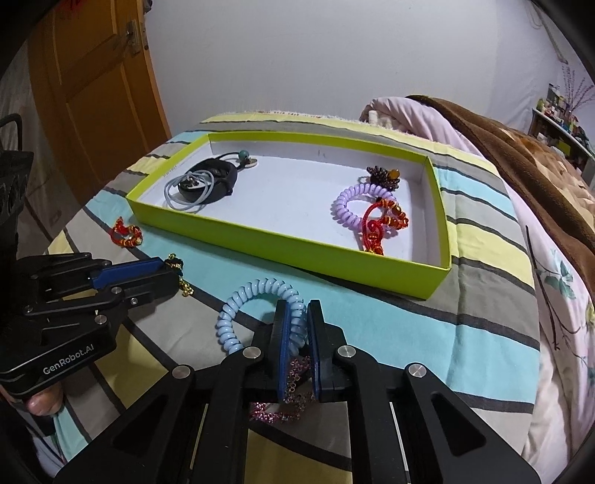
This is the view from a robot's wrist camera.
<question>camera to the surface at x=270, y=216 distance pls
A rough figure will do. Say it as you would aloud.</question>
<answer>nineteen centimetres</answer>
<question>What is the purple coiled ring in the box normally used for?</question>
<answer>It is normally used to tie back hair.</answer>
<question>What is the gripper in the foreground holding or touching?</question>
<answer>A light blue coiled hair tie.</answer>
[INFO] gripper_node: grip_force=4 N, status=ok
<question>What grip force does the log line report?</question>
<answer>The log line reports a grip force of 4 N.</answer>
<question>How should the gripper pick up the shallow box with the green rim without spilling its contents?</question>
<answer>Grip the rim and keep it level.</answer>
